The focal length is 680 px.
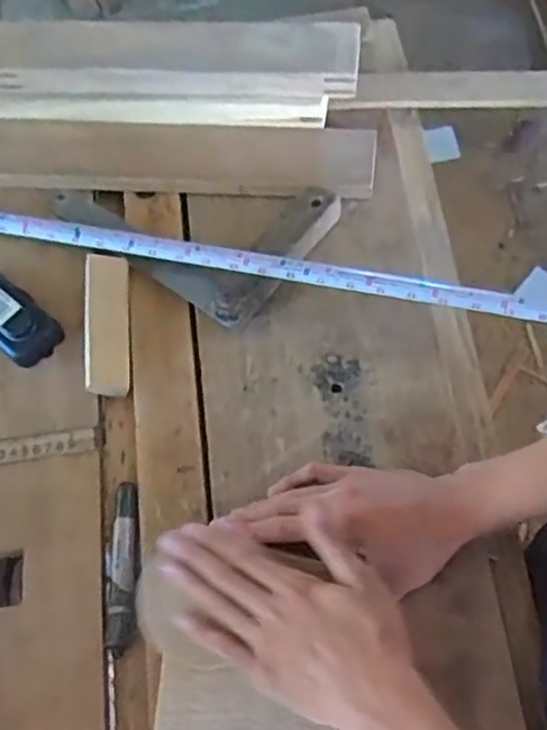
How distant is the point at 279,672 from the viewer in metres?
0.40

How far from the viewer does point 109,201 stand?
683mm

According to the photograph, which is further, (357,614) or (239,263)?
(239,263)

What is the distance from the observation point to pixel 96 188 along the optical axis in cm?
67.7

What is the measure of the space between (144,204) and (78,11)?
1.71m

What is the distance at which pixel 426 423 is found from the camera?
54.7 centimetres

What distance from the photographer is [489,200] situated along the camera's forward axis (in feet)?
5.50

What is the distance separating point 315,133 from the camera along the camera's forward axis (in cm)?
66.9

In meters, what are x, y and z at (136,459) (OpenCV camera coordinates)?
(-0.113, 0.080, 0.562)

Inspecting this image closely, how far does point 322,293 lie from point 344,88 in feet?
0.62

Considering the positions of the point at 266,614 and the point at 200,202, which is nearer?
the point at 266,614

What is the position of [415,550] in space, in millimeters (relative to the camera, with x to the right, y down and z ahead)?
(97, 127, 448)

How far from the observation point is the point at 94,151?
67.7cm

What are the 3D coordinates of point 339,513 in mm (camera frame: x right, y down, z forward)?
(45, 101, 450)

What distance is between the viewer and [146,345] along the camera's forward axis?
60.1 centimetres

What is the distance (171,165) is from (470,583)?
0.46 metres

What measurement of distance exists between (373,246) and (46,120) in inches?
13.39

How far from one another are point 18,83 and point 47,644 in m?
0.50

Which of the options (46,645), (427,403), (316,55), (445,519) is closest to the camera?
(445,519)

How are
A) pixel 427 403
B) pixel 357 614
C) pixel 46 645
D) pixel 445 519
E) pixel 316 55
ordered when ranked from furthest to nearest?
pixel 316 55 → pixel 427 403 → pixel 46 645 → pixel 445 519 → pixel 357 614

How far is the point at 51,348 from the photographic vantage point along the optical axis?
0.61 meters

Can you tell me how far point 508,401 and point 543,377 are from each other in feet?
0.30

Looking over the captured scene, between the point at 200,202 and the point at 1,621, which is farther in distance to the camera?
the point at 200,202
